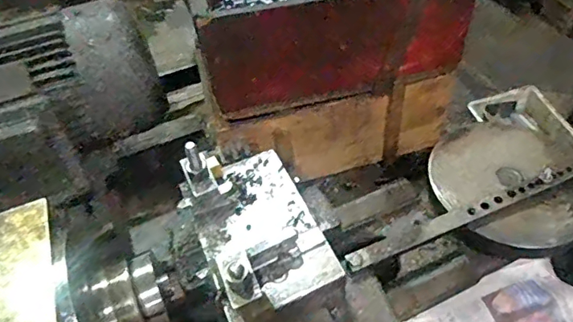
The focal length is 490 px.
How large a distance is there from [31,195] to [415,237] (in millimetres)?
445

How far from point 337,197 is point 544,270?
0.989 feet

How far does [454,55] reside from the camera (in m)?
0.66

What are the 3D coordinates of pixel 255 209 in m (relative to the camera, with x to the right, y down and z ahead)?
(-0.032, 0.050, 0.519)

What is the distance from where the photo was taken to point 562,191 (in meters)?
0.56

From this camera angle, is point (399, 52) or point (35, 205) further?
point (399, 52)

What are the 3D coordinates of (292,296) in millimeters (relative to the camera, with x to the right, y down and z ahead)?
(7, 121, 452)

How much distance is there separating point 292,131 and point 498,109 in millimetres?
372

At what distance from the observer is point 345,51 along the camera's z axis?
625 mm

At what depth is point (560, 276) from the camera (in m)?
0.62

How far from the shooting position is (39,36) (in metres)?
0.61

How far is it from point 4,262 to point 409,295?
0.38 meters

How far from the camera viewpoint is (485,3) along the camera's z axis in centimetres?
215.2

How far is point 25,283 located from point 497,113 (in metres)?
0.71

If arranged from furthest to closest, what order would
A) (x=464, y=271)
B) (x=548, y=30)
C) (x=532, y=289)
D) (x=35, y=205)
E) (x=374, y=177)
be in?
1. (x=548, y=30)
2. (x=374, y=177)
3. (x=532, y=289)
4. (x=464, y=271)
5. (x=35, y=205)

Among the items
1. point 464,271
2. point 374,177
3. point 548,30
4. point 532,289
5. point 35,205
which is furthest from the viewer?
point 548,30

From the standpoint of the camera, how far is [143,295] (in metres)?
0.41

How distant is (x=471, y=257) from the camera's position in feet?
1.83

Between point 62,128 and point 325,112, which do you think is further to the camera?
point 325,112

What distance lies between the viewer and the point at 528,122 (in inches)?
31.90

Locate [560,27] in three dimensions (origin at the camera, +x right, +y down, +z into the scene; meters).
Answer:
(1.312, -0.636, 2.230)

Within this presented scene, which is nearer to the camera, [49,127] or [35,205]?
[35,205]

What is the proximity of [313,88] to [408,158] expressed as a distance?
0.22 metres
